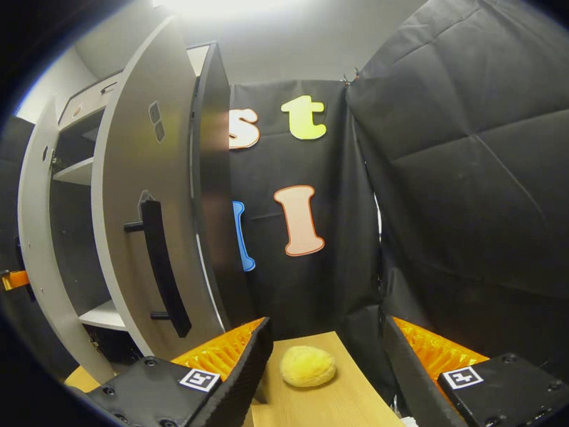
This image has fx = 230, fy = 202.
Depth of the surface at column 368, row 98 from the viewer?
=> The surface at column 368, row 98 has a depth from the camera of 75cm.
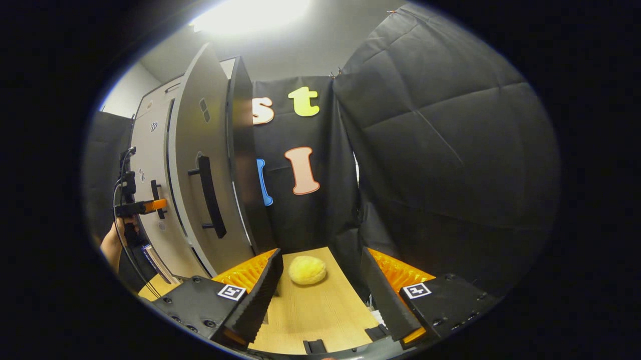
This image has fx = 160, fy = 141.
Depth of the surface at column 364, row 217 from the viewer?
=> The surface at column 364, row 217 has a depth from the camera of 87cm.
